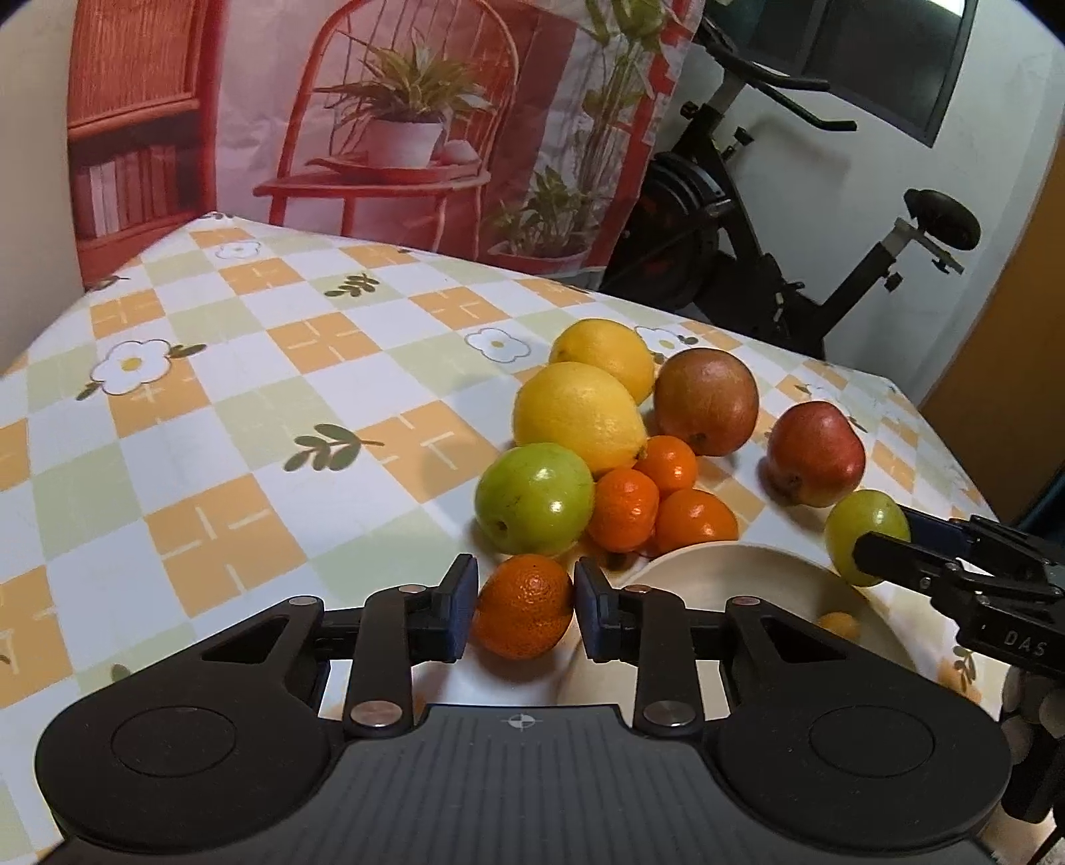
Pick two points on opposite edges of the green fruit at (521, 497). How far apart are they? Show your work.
Actual size ≈ 4.7 cm
Edges: (475, 495), (593, 501)
Apparent size = √((593 - 475)² + (501 - 495)²) = 118 px
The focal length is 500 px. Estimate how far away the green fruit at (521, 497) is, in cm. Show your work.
Depth = focal length · actual size / apparent size = 500 · 4.7 / 118 = 19.9 cm
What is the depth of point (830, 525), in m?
0.206
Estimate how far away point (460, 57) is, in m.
0.629
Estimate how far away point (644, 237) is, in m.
1.291
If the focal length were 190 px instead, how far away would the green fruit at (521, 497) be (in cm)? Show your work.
Depth = focal length · actual size / apparent size = 190 · 4.7 / 118 = 7.6 cm
